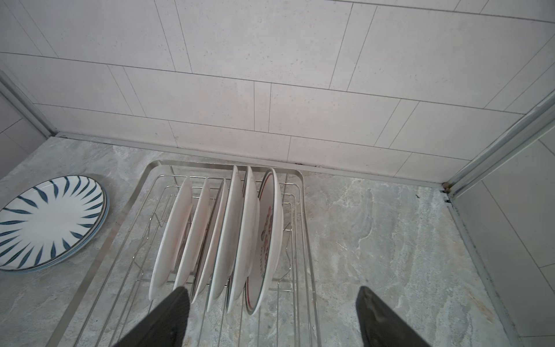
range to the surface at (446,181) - 0.547 meters
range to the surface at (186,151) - 0.570 meters
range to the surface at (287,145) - 0.535 meters
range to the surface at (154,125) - 0.547 meters
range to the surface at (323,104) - 0.438 meters
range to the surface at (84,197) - 0.441 meters
